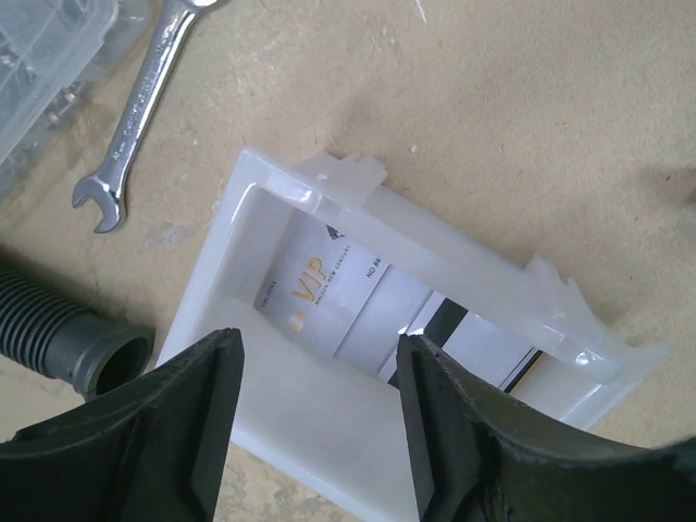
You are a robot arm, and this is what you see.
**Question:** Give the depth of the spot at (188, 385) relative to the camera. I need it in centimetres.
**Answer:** It's about 9.9 cm away.

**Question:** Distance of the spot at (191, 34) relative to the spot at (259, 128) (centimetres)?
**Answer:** Somewhere around 5.5 cm.

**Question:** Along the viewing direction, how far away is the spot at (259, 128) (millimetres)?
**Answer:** Estimated at 235 mm.

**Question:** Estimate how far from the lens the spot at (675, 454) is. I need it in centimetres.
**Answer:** Maybe 3.5 cm.

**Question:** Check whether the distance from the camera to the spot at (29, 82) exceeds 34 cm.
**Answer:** Nope.

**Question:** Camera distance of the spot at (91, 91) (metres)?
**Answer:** Approximately 0.252 m.

